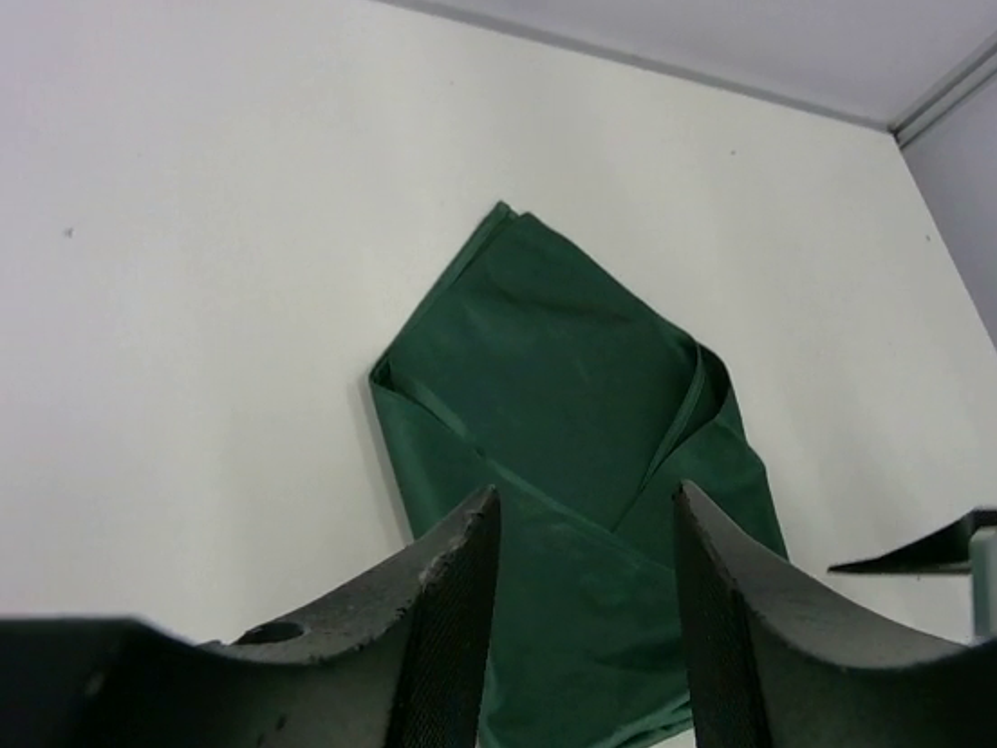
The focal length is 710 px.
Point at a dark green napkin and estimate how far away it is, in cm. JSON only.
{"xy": [531, 378], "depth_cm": 41.7}
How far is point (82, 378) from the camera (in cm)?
30.0
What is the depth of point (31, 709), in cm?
3.3
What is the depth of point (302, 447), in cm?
33.7
